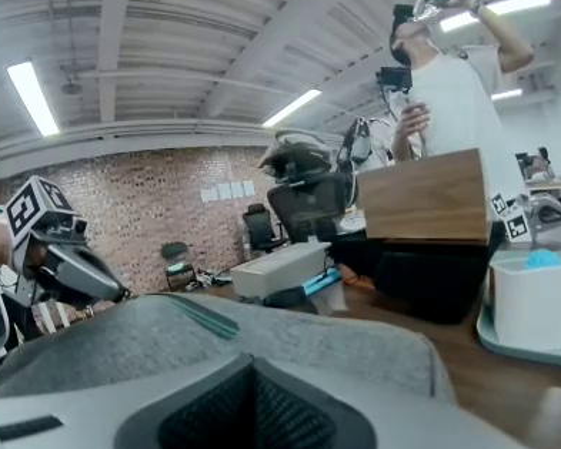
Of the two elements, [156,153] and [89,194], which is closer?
[89,194]

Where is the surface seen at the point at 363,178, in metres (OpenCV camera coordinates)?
(0.141, -0.079, 0.359)

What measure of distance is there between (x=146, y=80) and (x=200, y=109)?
3.890ft

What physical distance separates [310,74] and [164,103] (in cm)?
239.8

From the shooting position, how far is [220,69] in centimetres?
259.0

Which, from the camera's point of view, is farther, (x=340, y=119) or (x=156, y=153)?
(x=340, y=119)

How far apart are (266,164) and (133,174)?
2.690 m

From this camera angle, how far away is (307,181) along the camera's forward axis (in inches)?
50.69

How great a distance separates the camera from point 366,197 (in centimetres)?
36.1

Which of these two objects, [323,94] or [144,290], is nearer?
[144,290]

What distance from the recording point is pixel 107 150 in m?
2.580

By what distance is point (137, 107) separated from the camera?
2726 millimetres

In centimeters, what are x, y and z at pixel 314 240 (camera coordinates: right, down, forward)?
(22.3, 10.0, 139.1)

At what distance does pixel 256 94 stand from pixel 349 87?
1569 mm

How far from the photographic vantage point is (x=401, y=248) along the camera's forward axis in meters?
0.298

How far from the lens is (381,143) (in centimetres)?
180.1

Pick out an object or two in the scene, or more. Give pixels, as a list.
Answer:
- grey bag (224,329)

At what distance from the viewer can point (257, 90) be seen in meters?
3.293
